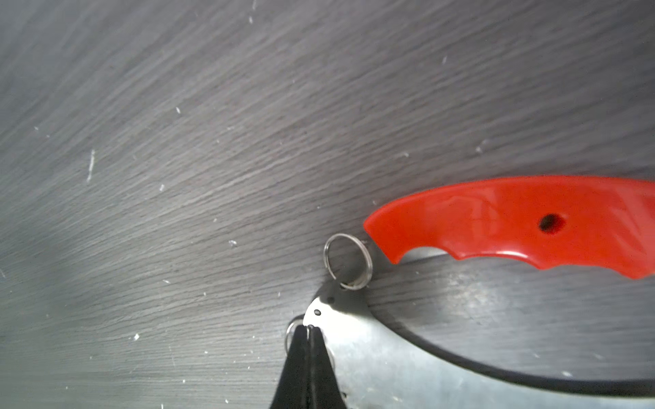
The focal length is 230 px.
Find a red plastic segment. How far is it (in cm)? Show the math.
Location: (549, 222)
Edges: (508, 257), (514, 177)
Size in the image = √((514 − 508)² + (257 − 177)²) = 80 px
Actual size ≈ 2.5 cm
Distance from the camera = focal length × actual size ÷ size in the image = 230 × 2.5 ÷ 80 = 7.2 cm
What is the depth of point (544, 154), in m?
0.073
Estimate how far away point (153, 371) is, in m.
0.162
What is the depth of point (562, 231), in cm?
7.2
